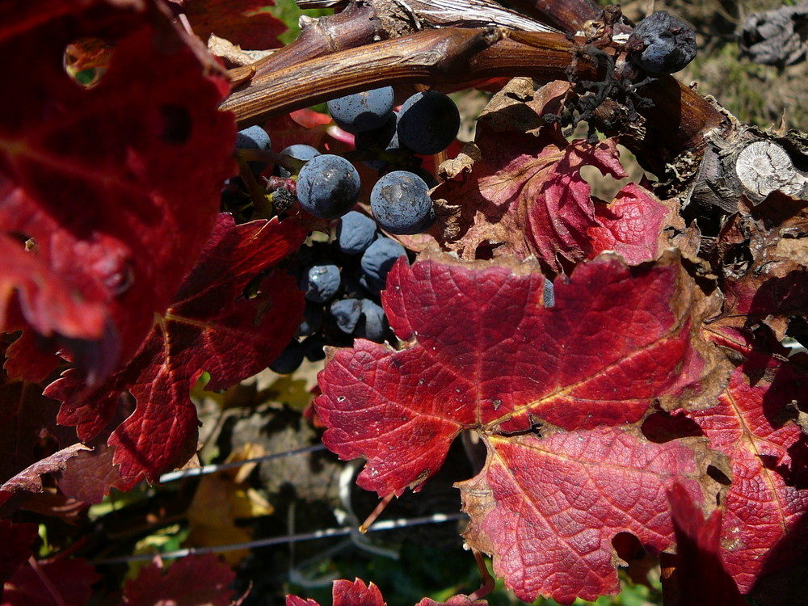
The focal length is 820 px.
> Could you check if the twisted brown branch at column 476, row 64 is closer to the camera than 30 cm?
Yes.
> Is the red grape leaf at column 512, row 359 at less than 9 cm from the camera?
No.
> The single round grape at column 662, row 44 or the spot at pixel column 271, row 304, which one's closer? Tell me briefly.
The single round grape at column 662, row 44.
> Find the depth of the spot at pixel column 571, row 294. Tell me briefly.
It's 14.8 cm away.
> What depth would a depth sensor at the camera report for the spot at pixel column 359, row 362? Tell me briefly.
16.0 cm or so.
